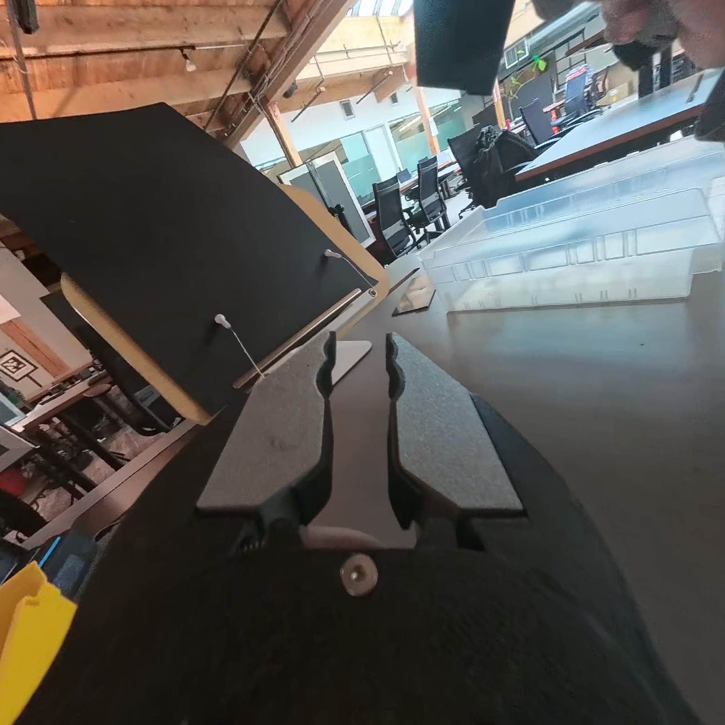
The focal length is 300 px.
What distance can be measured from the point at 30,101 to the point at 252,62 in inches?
125.01

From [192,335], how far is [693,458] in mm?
404

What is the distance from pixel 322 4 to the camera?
3787 mm

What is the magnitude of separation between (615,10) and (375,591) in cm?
34.4

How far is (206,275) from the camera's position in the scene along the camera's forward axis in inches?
13.83

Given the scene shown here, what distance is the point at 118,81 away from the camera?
3917mm

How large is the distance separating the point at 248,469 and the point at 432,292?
0.549m

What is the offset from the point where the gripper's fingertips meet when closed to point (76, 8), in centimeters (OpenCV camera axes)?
(-264.4, -326.6, 266.3)

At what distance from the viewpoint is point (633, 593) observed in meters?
0.143

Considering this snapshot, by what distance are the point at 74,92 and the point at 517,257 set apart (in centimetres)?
586.1

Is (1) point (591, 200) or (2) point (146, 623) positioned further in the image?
(1) point (591, 200)

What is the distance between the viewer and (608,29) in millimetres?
210

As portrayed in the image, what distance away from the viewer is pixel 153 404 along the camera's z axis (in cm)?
158.5

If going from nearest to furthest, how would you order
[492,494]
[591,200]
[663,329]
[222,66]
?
[492,494] < [663,329] < [591,200] < [222,66]

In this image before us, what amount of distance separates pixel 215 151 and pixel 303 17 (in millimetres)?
5582

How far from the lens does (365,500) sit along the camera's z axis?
0.252 m

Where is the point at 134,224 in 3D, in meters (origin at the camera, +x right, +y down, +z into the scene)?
(-0.261, -0.158, 0.348)

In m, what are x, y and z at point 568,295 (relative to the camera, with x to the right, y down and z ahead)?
(0.237, -0.077, 0.351)

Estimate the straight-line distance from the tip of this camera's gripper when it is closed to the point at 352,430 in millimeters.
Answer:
205

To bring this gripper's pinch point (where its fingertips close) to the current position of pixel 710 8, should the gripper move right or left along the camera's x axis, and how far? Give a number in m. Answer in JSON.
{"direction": "right", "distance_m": 0.194}

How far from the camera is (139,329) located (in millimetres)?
300

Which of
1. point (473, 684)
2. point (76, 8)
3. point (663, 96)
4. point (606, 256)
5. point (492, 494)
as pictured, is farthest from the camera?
point (76, 8)

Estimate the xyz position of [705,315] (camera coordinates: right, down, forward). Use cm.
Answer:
(29.4, -4.0, 26.0)

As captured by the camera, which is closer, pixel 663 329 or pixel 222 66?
pixel 663 329

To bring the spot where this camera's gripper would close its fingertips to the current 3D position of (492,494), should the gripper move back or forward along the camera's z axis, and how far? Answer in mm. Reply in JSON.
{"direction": "back", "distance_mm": 86}

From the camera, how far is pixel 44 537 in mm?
435

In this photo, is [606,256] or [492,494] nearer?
[492,494]
